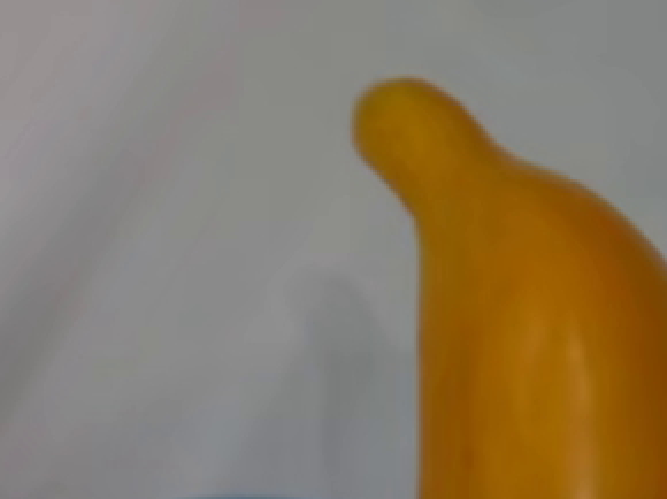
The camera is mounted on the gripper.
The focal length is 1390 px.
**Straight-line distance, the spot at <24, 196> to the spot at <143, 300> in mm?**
41

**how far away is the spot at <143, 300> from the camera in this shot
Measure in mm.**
288

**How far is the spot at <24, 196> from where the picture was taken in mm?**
308

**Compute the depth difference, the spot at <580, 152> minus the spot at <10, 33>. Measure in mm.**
-54

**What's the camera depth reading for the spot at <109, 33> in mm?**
320

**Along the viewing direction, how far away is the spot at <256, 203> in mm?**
291

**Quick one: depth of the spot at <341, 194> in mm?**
286

